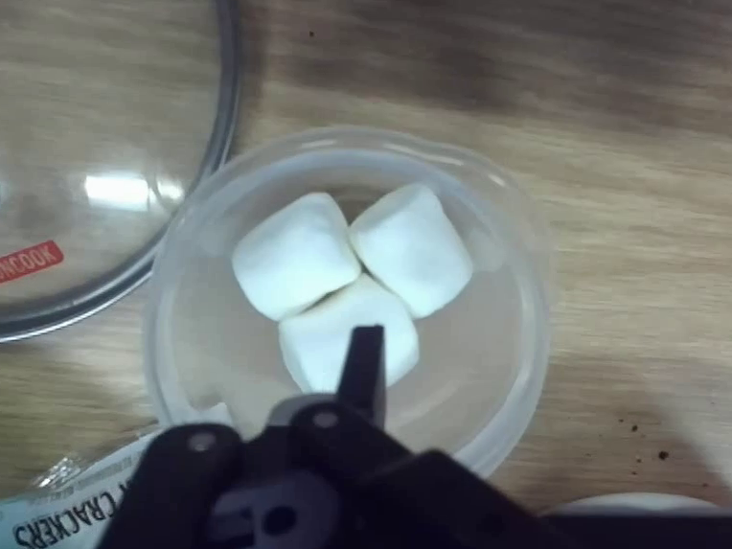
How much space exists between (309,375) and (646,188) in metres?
0.12

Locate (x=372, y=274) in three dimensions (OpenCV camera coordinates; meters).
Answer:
(0.002, 0.000, 0.185)

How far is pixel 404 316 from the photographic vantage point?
18.5 cm

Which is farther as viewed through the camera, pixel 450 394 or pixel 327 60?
pixel 450 394

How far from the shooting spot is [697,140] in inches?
8.06

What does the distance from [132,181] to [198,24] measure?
48 mm

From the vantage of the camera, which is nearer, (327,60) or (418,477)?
(418,477)

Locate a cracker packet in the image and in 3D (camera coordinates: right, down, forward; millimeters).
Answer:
(63, 518), at (-93, 76, 232)

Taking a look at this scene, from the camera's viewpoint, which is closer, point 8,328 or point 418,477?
point 418,477

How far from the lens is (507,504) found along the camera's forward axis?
0.287 feet

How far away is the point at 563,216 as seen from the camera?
0.699 feet

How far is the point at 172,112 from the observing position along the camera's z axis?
20.1cm

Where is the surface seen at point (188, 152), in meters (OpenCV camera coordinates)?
(-0.049, -0.034, 0.204)

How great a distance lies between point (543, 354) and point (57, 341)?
148mm

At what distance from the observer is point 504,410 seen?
22.3 cm

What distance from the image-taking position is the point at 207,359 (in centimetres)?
21.4

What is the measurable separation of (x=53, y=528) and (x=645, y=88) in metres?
0.23

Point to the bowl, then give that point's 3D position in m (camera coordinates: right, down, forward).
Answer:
(515, 303), at (0.046, 0.009, 0.211)

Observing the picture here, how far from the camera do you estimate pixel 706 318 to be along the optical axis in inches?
8.85
